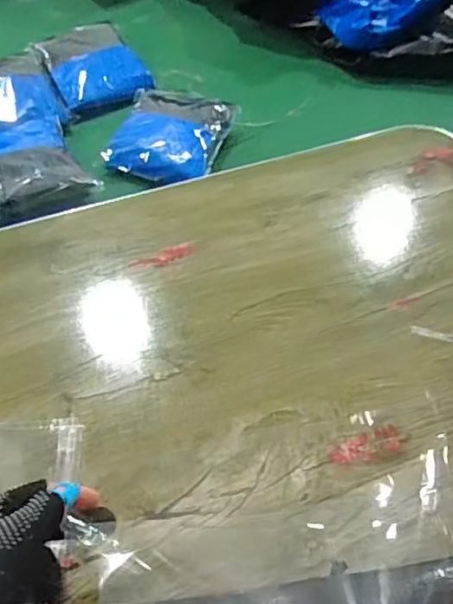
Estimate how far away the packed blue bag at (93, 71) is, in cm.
153.5
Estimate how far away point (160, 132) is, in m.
1.33
